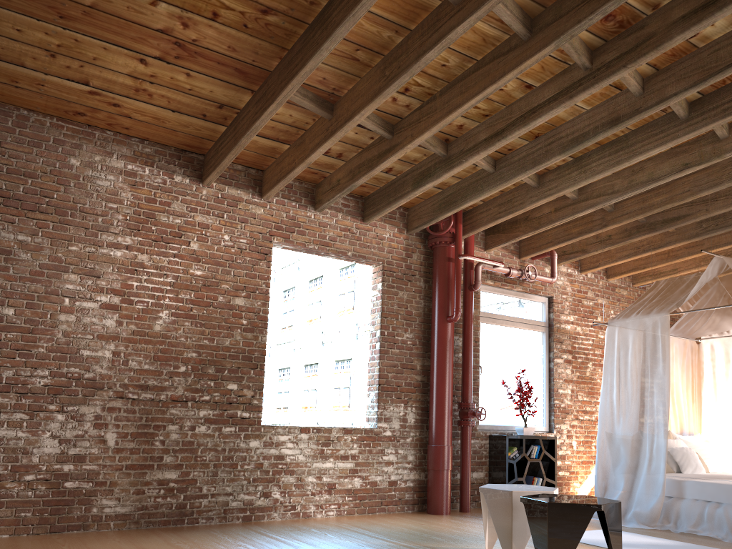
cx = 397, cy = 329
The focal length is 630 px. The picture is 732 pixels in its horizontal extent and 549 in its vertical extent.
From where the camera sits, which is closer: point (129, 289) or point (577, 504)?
point (577, 504)

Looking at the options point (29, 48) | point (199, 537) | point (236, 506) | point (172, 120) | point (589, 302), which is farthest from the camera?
point (589, 302)

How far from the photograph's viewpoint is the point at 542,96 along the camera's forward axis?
15.6 ft

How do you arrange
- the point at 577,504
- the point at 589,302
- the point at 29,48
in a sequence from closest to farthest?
the point at 577,504
the point at 29,48
the point at 589,302

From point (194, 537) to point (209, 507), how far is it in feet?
2.24

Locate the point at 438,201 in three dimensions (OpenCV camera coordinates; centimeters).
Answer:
(43, -136, 674)

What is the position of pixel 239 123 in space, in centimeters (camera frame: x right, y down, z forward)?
(-130, -168, 515)

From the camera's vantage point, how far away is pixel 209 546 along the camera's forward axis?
15.1 ft

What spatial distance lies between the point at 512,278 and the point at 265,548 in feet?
15.6

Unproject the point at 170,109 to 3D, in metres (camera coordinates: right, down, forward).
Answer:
(-1.86, -1.79, 5.14)

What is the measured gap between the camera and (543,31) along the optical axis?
3.97 m

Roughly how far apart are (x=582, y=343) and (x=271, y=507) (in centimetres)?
485

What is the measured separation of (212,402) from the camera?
226 inches

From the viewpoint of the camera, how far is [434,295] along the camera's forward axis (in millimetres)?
7056

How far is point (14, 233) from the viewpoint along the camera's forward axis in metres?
5.00

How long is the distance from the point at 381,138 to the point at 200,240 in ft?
6.25

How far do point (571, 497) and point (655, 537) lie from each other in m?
2.03

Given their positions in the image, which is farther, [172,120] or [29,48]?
[172,120]

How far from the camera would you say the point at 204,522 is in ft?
18.3

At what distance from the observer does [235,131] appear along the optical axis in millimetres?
5208

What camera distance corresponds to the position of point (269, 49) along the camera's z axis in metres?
4.38

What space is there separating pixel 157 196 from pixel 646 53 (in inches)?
162

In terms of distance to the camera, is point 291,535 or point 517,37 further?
point 291,535
